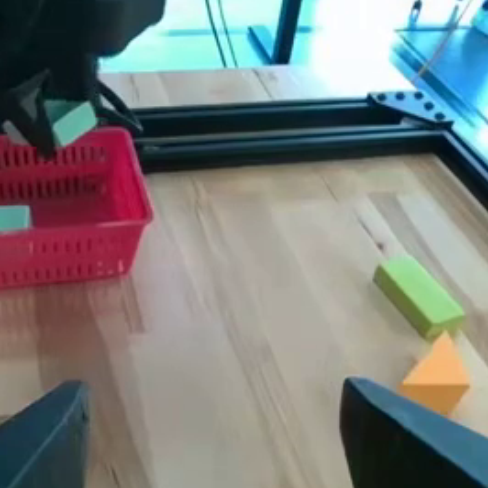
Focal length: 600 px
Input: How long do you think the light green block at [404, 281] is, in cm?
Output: 6.5 cm.
